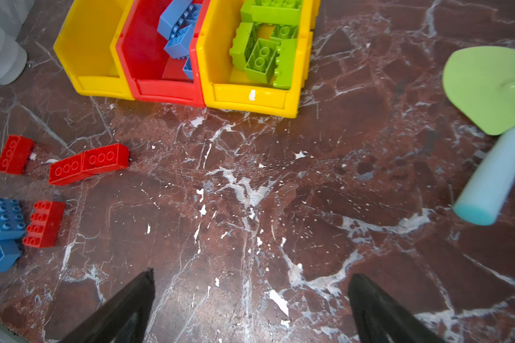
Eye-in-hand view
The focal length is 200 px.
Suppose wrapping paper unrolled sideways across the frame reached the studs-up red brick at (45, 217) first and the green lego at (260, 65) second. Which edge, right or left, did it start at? Left
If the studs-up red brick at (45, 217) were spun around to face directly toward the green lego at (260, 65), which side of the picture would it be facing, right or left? Right
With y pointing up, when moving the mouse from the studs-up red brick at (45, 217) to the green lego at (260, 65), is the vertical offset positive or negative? Positive
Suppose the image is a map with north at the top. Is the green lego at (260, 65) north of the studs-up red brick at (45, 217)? Yes
